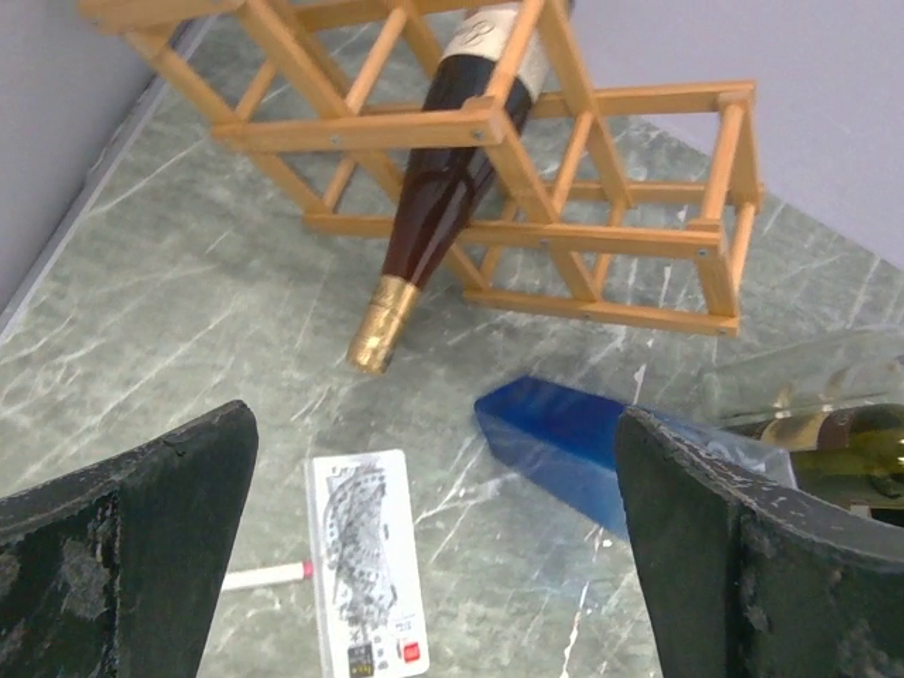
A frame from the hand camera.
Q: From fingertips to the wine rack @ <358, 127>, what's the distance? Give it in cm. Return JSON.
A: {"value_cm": 27.1}
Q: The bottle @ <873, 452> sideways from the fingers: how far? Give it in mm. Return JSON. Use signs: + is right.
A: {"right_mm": 299}
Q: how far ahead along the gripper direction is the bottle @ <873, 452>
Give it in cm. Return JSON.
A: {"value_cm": 13.2}
